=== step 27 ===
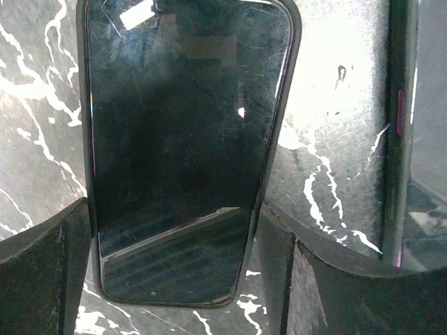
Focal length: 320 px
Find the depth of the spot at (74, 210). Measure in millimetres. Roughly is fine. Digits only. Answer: 117
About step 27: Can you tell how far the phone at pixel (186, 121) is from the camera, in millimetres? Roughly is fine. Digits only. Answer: 121
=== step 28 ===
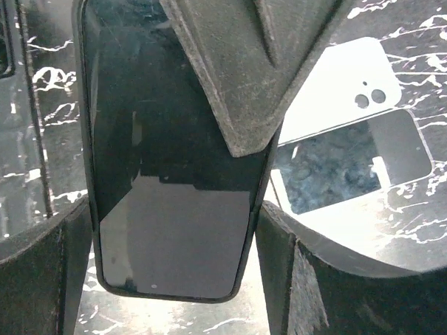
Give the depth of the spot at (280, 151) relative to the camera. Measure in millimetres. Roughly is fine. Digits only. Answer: 326
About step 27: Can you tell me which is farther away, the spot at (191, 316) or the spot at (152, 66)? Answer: spot at (191, 316)
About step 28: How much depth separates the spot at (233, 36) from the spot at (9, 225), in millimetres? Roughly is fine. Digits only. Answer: 223
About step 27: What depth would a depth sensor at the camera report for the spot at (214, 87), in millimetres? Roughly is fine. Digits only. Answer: 117
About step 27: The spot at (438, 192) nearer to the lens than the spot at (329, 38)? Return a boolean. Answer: false
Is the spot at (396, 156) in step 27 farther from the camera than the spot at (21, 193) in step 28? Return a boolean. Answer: false
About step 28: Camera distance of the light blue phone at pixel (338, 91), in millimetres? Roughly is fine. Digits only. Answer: 332
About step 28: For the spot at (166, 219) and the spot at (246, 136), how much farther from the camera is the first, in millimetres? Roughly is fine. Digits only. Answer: 24
